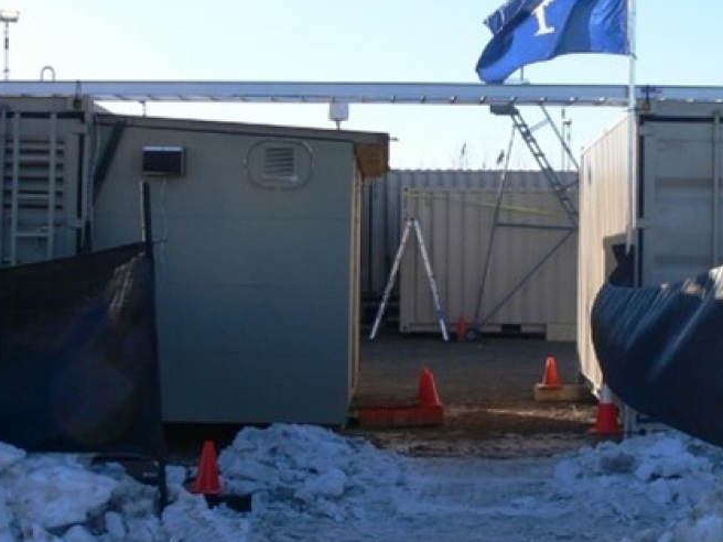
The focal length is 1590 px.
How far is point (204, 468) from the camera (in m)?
9.88
